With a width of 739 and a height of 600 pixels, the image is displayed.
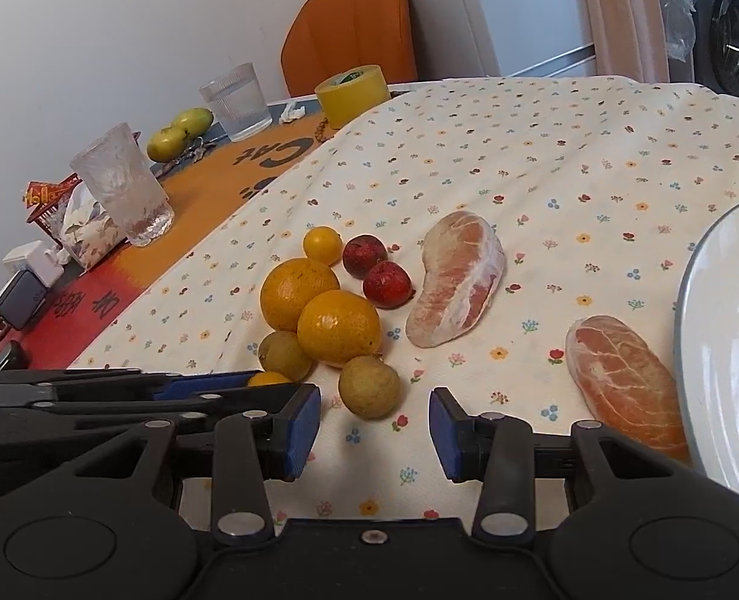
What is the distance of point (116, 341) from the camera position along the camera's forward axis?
31.3 cm

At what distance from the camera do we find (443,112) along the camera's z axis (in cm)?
40.3

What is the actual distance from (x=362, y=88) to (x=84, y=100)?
3.178 ft

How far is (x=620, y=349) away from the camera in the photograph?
148mm

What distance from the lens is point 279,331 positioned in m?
0.227

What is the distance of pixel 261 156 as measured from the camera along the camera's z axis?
51.1cm

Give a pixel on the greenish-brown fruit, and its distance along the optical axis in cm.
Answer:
(369, 386), 18.2 cm

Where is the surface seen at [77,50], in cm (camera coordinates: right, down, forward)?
(-78.9, -66.4, 87.4)

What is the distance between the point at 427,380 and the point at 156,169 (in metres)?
0.675

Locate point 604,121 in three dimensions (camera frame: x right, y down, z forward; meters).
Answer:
(0.180, -0.136, 0.291)

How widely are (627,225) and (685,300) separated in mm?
104

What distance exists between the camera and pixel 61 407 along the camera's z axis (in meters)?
0.122

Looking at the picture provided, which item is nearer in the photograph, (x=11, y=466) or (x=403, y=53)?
(x=11, y=466)

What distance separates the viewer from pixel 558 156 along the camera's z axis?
0.937ft

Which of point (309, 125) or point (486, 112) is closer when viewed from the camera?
point (486, 112)

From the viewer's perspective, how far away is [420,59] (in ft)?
3.332

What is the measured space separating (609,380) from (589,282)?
75 mm

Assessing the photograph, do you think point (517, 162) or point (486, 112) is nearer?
point (517, 162)
